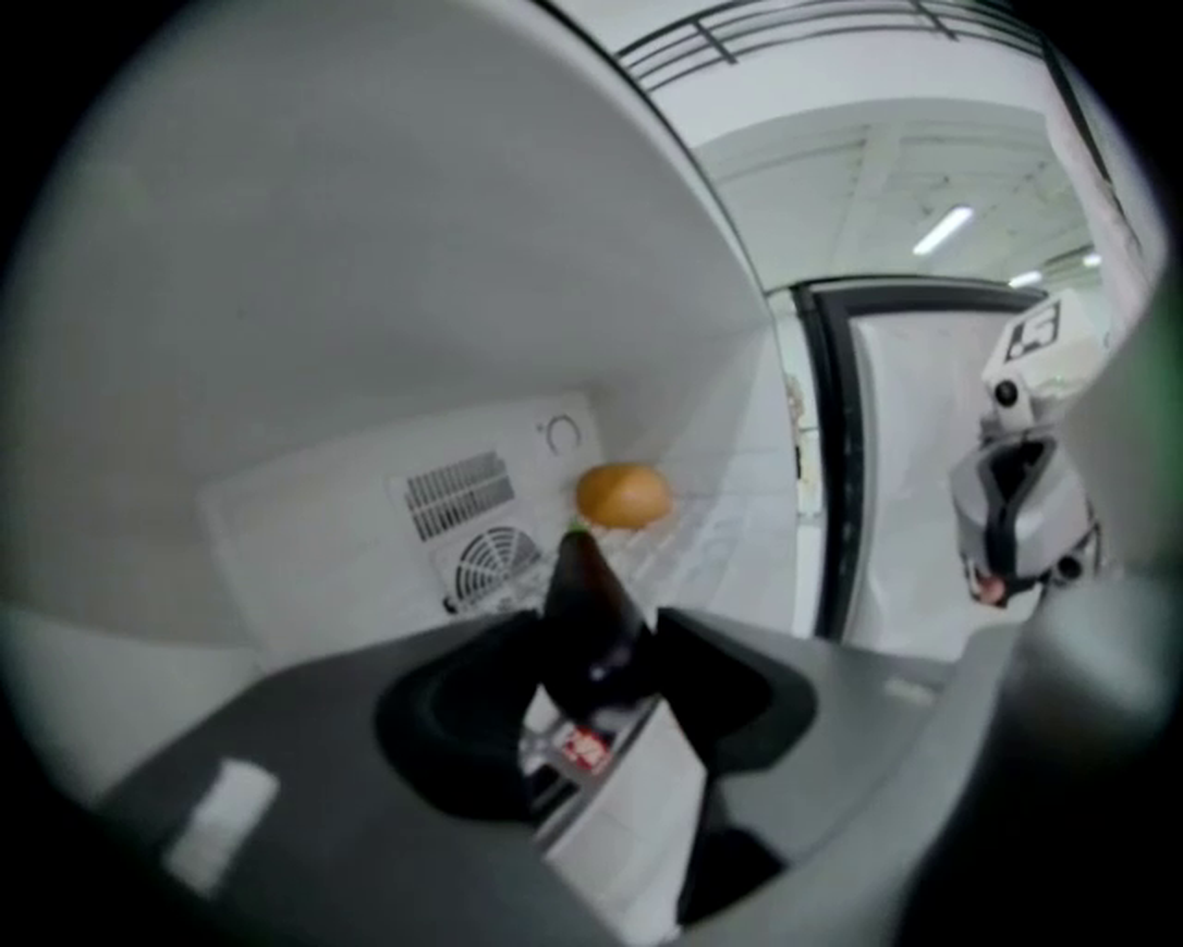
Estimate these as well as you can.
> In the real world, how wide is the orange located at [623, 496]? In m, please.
0.057 meters.
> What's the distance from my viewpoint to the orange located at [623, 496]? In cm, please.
22.8 centimeters.
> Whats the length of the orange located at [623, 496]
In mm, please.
83 millimeters.
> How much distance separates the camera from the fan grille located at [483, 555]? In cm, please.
20.5 centimeters.
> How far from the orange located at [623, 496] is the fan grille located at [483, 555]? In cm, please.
12.2 centimeters.
